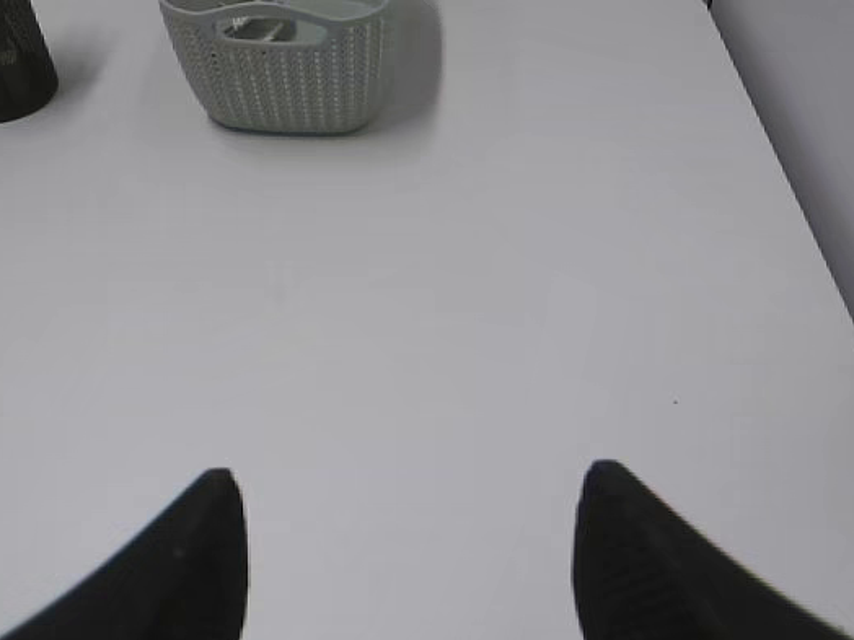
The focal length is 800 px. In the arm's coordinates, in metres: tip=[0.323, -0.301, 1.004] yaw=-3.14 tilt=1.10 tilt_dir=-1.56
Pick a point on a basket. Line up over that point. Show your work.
Basket: pixel (274, 65)
Spot straight below the gripper: below the picture
Offset right in the picture ≈ -0.077 m
Offset up in the picture ≈ 0.382 m
Picture right, in the arm's axes = (cos(yaw), sin(yaw)) = (cos(-3.14), sin(-3.14)) = (-1.000, -0.002)
Picture up, in the arm's axes = (-sin(yaw), cos(yaw)) = (0.002, -1.000)
Move = offset right × picture right + offset up × picture up = -0.077 × (-1.000, -0.002) + 0.382 × (0.002, -1.000) = (0.078, -0.382) m
New position = tip + move = (0.323, -0.301) + (0.078, -0.382) = (0.401, -0.683) m
Length of the move = √(0.078² + (-0.382)²) = 0.390 m
Lined up to begin with (within 0.02 m)? 0.390 ≥ 0.02, so no
